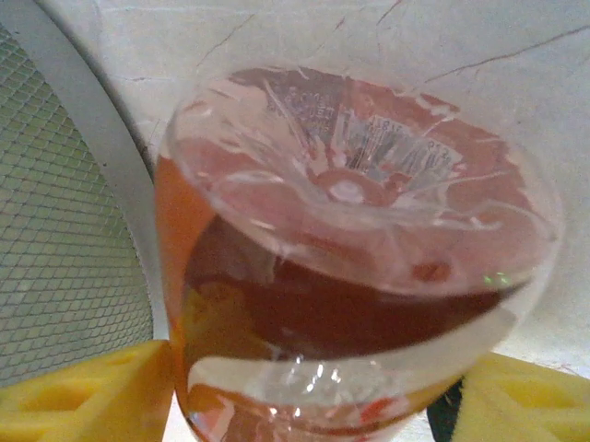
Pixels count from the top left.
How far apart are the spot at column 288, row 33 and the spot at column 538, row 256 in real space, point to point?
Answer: approximately 8 centimeters
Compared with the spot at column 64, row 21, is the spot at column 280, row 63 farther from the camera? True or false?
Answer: false
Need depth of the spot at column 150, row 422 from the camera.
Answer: approximately 8 centimeters
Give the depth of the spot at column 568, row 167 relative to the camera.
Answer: approximately 7 centimeters
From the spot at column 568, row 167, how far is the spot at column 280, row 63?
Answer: approximately 7 centimeters
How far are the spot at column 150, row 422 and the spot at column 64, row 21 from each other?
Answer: approximately 12 centimeters
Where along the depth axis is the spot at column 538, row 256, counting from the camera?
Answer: approximately 8 centimeters
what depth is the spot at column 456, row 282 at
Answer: approximately 8 centimeters
